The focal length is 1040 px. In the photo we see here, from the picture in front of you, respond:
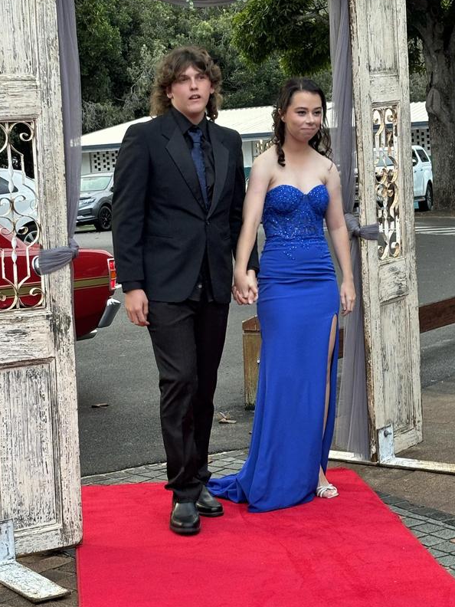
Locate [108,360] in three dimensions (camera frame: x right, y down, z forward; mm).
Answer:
(-1187, 569, 10425)

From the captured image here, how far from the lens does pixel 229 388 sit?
9.01m

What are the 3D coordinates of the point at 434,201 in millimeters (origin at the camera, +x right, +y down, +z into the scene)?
(5590, -2738, 28137)

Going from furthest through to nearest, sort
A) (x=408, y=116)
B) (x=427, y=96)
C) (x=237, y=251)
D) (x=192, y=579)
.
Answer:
(x=427, y=96)
(x=408, y=116)
(x=237, y=251)
(x=192, y=579)

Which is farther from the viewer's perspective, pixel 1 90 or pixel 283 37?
pixel 283 37

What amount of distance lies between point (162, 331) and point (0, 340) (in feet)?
2.54

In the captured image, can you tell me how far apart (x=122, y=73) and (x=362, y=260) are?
133ft

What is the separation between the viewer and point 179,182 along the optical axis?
5009 millimetres

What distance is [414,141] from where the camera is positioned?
40.2 meters

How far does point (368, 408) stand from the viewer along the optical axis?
622cm

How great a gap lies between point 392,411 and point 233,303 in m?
8.06

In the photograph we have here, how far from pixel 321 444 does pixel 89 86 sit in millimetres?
41035

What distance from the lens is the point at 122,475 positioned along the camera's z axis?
6457 mm

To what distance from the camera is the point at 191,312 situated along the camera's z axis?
5095mm

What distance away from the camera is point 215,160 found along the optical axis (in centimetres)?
514

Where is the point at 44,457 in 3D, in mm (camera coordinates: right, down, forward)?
(-856, 723, 4905)

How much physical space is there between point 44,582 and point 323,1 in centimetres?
2248

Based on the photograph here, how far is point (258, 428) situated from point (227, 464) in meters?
1.13

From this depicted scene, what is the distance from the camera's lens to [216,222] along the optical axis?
5.13 meters

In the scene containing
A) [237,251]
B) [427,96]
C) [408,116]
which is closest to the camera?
[237,251]

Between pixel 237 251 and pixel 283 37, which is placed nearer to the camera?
pixel 237 251

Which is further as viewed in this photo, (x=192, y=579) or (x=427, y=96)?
(x=427, y=96)

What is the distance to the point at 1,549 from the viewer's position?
15.7 feet
